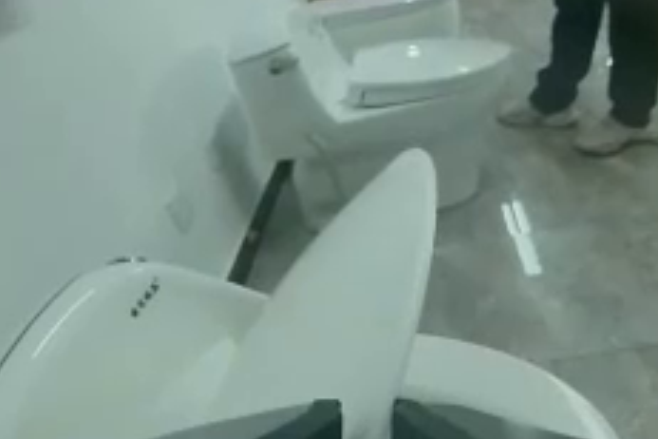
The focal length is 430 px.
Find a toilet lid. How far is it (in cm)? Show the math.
Pixel: (428, 66)
Edge pixels: (351, 81), (509, 54)
Apparent size = √((509 − 351)² + (81 − 54)²) = 160 px
Real size ≈ 41.4 cm
Depth = focal length × real size ÷ apparent size = 430 × 41.4 ÷ 160 = 111.3 cm
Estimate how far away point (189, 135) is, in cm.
106.3
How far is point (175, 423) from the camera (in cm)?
40.8
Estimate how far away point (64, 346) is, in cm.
34.2
